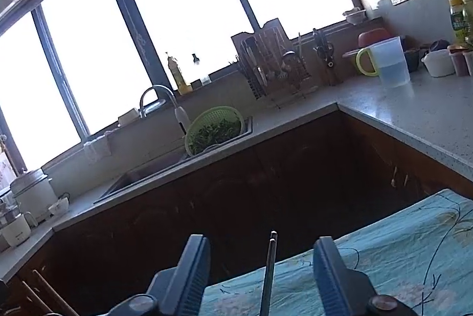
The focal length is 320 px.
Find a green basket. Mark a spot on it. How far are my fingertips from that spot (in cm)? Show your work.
Where the fingertips would meet: at (258, 247), depth ≈ 12.9 cm
Green basket: at (223, 119), depth ≈ 147.9 cm
Ahead = object depth − fingertip depth = 147.9 − 12.9 = 135.0 cm
Right of the fingertips ≈ -15.7 cm
Down from the fingertips ≈ -23.5 cm
Straight-line distance = √(ahead² + right² + down²) = √(135.0² + (-15.7)² + (-23.5)²) = 137.9 cm
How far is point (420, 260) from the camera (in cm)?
33.5
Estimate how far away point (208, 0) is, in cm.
180.7
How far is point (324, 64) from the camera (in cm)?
160.0
